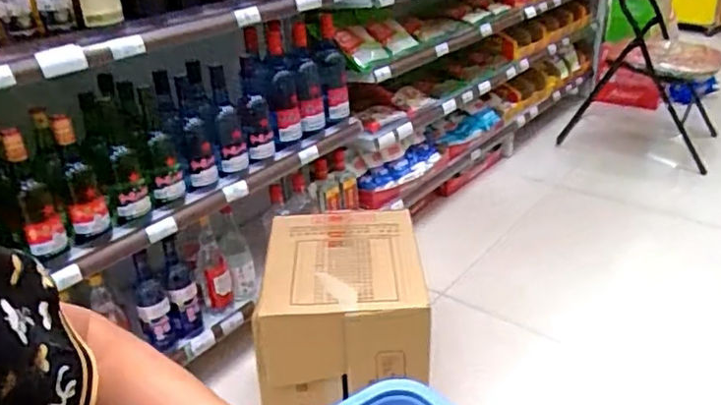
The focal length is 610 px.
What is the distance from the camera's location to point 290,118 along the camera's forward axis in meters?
1.47

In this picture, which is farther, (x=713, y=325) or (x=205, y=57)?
(x=713, y=325)

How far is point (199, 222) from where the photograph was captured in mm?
1331

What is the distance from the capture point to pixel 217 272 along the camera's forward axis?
147.8 cm

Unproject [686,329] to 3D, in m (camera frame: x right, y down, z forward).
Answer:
(0.979, 0.382, 1.852)

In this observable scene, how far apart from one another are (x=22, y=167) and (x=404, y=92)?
50.44 inches

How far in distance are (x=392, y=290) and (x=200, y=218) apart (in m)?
0.45

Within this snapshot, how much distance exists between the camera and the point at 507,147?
2819 millimetres

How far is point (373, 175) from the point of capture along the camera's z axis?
194.9cm

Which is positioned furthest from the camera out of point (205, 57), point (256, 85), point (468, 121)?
point (468, 121)

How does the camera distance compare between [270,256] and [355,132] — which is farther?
[355,132]

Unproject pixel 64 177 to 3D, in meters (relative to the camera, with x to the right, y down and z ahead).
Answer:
(-0.514, -0.044, 1.072)

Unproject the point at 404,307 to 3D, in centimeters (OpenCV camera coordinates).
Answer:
(8.0, 18.7, 111.2)

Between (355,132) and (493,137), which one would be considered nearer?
(355,132)

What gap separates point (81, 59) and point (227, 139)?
16.62 inches

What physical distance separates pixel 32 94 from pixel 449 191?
1.76m

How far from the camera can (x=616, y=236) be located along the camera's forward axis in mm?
2161

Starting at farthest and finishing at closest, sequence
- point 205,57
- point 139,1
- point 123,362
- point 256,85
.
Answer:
point 256,85 → point 205,57 → point 139,1 → point 123,362

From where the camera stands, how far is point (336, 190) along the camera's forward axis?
1738 millimetres

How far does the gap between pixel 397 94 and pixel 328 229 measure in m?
0.81

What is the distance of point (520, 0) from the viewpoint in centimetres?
273.2

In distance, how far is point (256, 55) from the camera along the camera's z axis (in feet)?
4.65

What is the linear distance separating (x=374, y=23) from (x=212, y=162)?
73.8 cm
